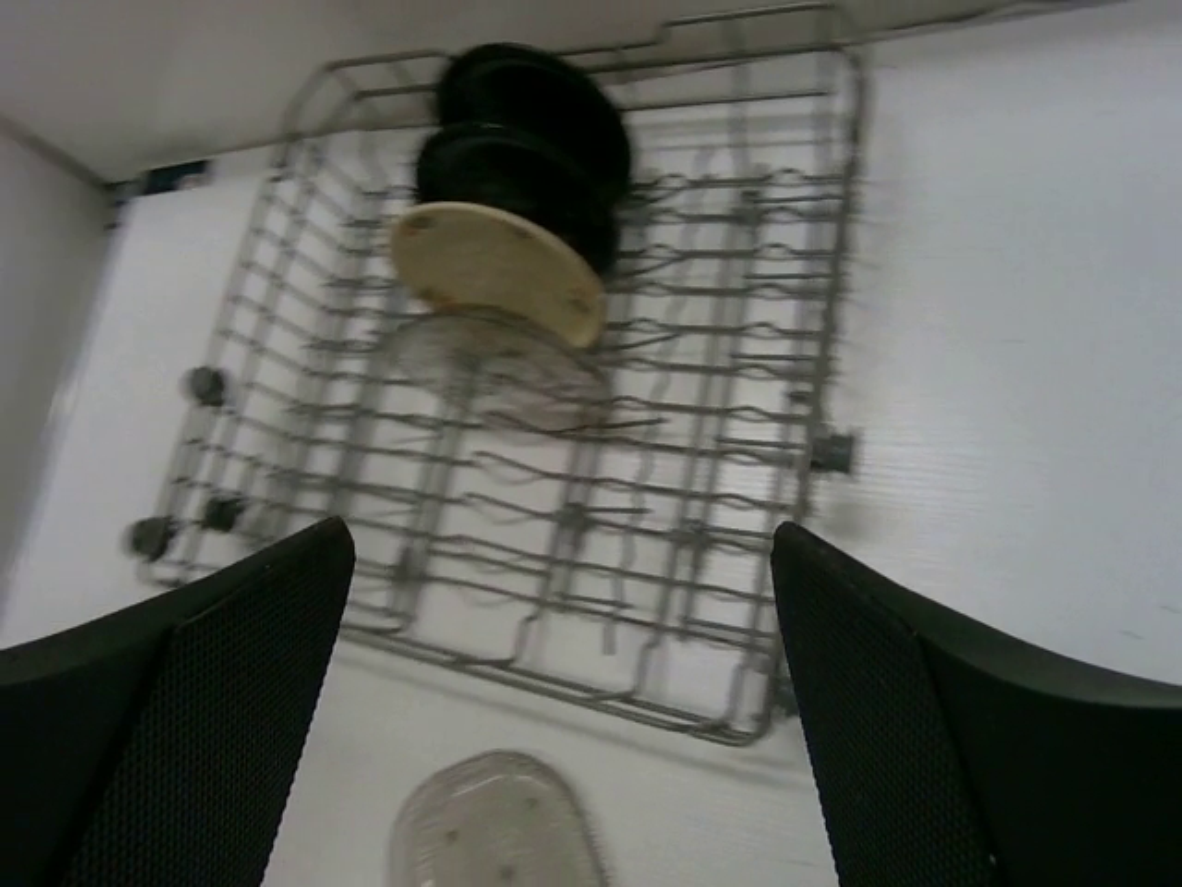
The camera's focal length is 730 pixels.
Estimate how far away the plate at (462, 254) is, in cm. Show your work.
True size ≈ 14.2 cm
Opposite edges: (390, 239), (601, 295)
Size in the image = √((601 - 390)² + (295 - 239)²) = 218 px
Depth = focal length · true size / size in the image = 730 · 14.2 / 218 = 47.6 cm
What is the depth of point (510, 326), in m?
0.432
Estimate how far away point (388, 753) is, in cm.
51.3
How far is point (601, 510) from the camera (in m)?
0.491
